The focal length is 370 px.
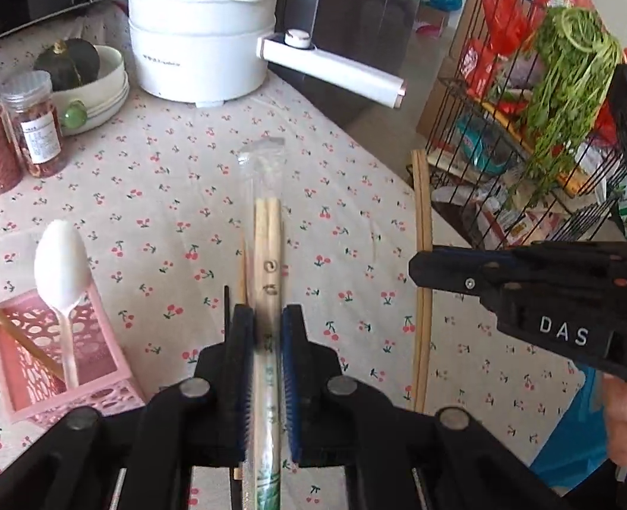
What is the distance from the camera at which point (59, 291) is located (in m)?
0.169

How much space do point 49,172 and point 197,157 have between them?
0.187 m

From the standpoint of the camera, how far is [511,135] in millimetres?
432

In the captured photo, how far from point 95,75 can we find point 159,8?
0.415ft

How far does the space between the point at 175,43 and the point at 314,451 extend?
18.70 inches

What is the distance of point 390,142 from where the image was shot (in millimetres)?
1085

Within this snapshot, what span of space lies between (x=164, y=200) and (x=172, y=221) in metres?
0.032

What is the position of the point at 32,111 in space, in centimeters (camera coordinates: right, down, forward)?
(-29.1, -14.7, 27.7)

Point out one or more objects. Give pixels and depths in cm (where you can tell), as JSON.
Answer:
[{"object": "white spoon", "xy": [61, 261], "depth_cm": 16.7}, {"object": "squash", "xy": [68, 62], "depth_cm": 33.7}, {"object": "white electric pot", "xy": [202, 35], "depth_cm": 38.3}, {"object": "wire rack", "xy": [520, 118]}, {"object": "pink basket", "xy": [63, 374], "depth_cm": 19.3}]

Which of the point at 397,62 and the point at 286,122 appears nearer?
the point at 286,122

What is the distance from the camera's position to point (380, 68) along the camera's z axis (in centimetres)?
103.8

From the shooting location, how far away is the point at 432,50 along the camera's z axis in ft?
6.369

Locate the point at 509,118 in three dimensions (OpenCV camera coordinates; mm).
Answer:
(278, -179, 431)

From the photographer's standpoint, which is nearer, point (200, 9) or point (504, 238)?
point (200, 9)

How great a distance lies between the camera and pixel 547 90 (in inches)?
11.88

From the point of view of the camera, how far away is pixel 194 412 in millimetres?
73

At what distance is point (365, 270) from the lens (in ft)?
1.194

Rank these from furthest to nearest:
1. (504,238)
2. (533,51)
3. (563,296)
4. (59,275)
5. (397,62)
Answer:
(397,62), (504,238), (533,51), (59,275), (563,296)
